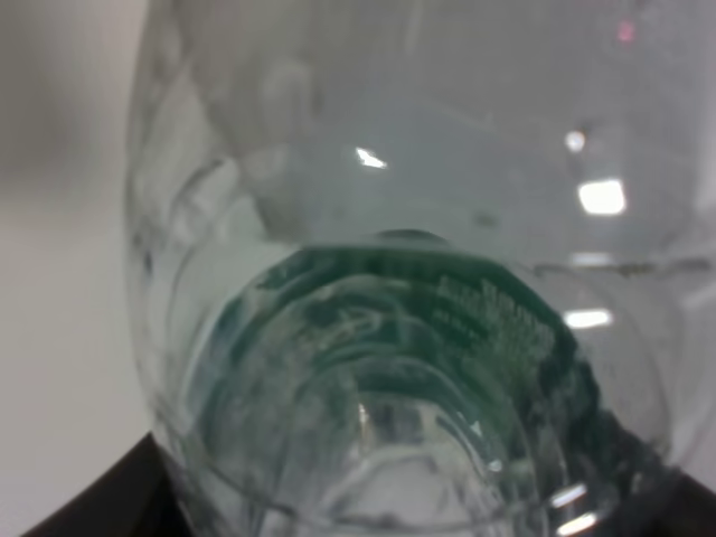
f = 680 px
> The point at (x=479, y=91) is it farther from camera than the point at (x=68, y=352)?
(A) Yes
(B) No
A
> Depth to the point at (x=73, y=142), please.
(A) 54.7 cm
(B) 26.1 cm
B
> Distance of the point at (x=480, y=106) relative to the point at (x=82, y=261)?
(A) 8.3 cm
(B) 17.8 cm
B
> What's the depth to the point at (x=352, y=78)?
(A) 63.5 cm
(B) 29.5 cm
B
